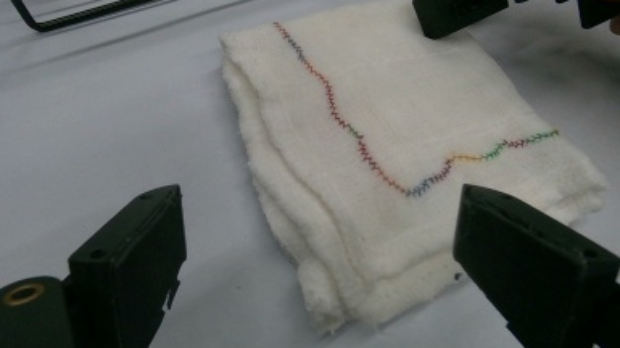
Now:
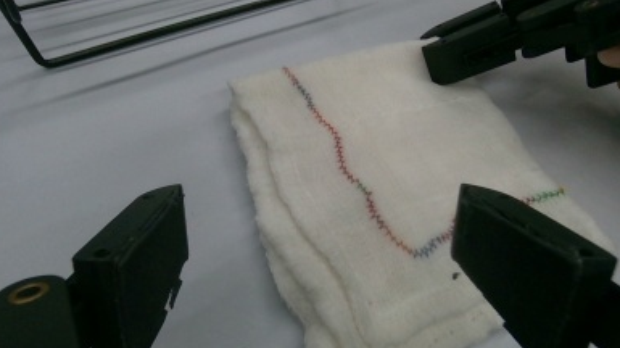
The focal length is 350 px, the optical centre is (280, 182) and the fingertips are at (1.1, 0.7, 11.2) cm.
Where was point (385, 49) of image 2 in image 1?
[377, 5]
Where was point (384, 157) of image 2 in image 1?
[375, 103]
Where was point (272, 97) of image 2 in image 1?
[263, 50]
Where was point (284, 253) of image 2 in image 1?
[276, 194]
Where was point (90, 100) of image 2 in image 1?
[84, 61]
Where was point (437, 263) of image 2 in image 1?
[430, 201]
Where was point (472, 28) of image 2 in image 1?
out of view
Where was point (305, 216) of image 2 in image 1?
[297, 159]
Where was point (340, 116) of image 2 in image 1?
[331, 66]
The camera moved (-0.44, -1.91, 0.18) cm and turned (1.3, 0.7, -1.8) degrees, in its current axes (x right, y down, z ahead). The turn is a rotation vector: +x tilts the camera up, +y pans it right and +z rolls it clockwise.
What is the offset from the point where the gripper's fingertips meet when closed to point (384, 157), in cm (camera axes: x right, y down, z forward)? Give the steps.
Same point in image 1: (375, 103)
Lens distortion: small
With the camera's turn undone = (375, 103) rotated by (-1.3, -0.7, 1.8) degrees = (372, 114)
Shift in y = 114 - 157 = -43 px
Pixels from centre = 114 - 182 = -68 px
Depth = (focal length · move down - pixels from centre · move ahead) / shift = (350 · (-1.91) - (-68) · 0.18) / (-43) = (-668.5 - (-12.24)) / (-43) = -656.26 / (-43) = 15.3 cm
Right of the camera = (x - centre x) · depth / focal length = (384 - 280) · 15.3 / 350 = 4.5 cm
Down from the camera = (y - centre y) · depth / focal length = (157 - 182) · 15.3 / 350 = -1.1 cm
From the fingertips = (right, down, depth) - fingertips = (4.5, -1.1, 15.3) - (1.1, 0.7, 11.2) = (3.4, -1.8, 4.1) cm
Between the fingers? no
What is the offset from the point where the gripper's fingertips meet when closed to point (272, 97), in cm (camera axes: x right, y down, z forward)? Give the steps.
Same point in image 1: (263, 50)
Lens distortion: small
With the camera's turn undone = (263, 50) rotated by (-1.3, -0.7, 1.8) degrees = (263, 58)
Shift in y = 58 - 97 = -39 px
Pixels from centre = 58 - 182 = -124 px
Depth = (focal length · move down - pixels from centre · move ahead) / shift = (350 · (-1.91) - (-124) · 0.18) / (-39) = (-668.5 - (-22.32)) / (-39) = -646.18 / (-39) = 16.6 cm
Right of the camera = (x - centre x) · depth / focal length = (272 - 280) · 16.6 / 350 = -0.4 cm
Down from the camera = (y - centre y) · depth / focal length = (97 - 182) · 16.6 / 350 = -4.0 cm
From the fingertips = (right, down, depth) - fingertips = (-0.4, -4.0, 16.6) - (1.1, 0.7, 11.2) = (-1.5, -4.7, 5.4) cm
Between the fingers? no
